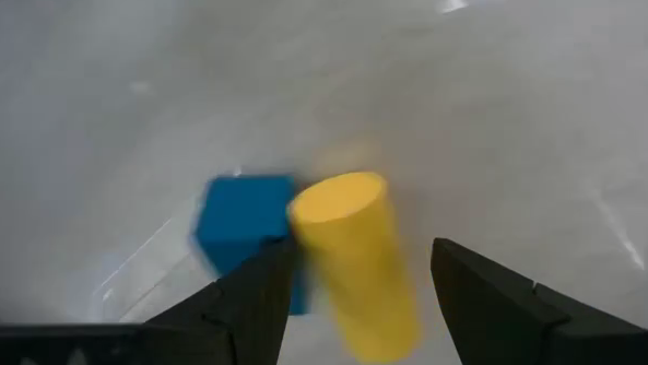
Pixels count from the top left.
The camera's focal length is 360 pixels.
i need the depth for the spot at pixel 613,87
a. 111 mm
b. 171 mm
a
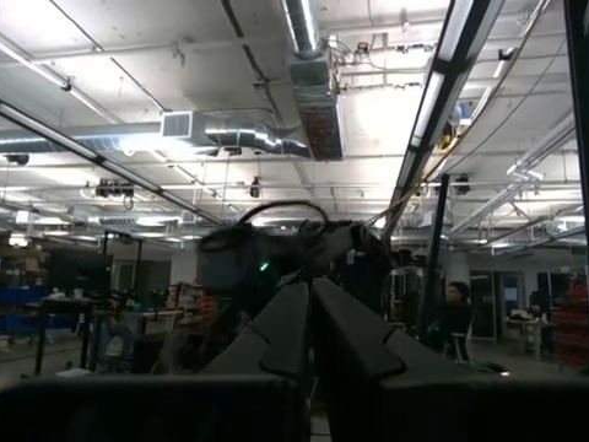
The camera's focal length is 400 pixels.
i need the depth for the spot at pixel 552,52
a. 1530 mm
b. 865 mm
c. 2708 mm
c
